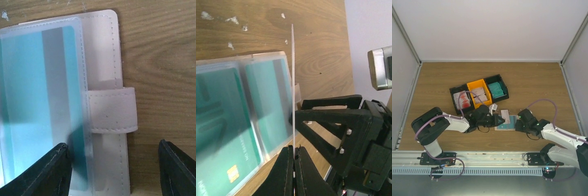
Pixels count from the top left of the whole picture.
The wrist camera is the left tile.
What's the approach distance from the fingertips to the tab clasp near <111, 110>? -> Roughly 0.7 cm.
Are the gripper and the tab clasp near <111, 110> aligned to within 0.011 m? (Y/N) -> N
